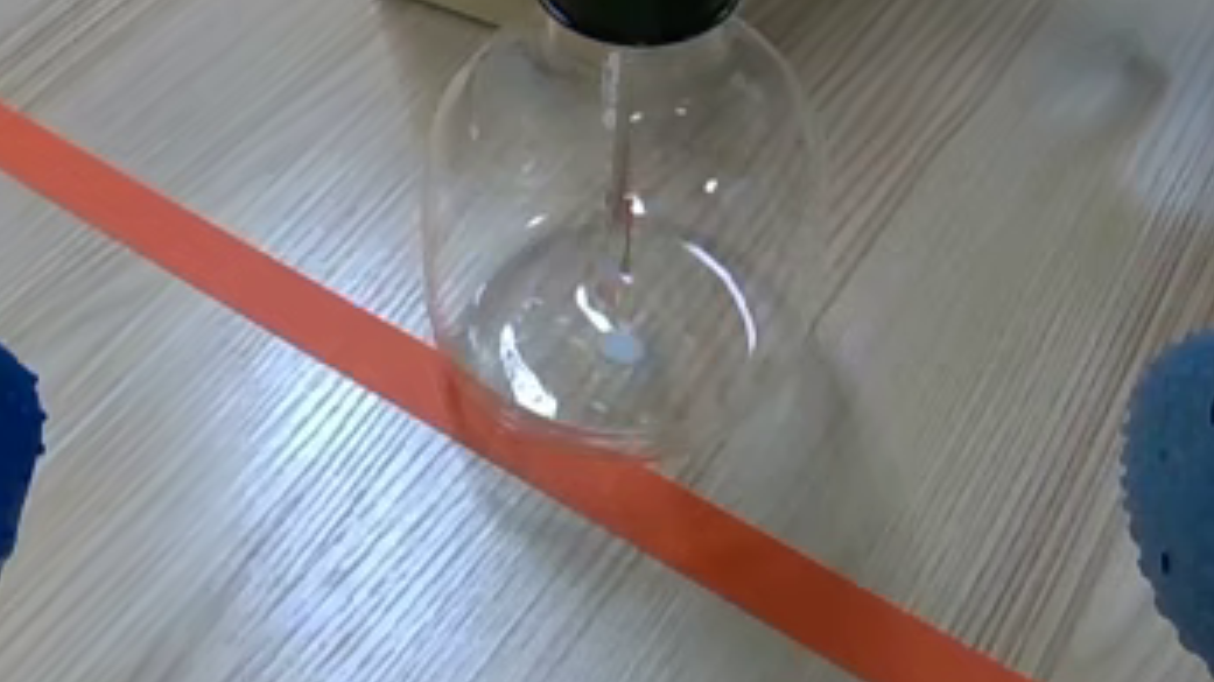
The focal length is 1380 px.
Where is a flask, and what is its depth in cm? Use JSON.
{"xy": [624, 183], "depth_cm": 29.1}
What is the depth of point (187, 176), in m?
0.404
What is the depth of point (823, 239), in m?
0.374
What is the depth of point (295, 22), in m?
0.442
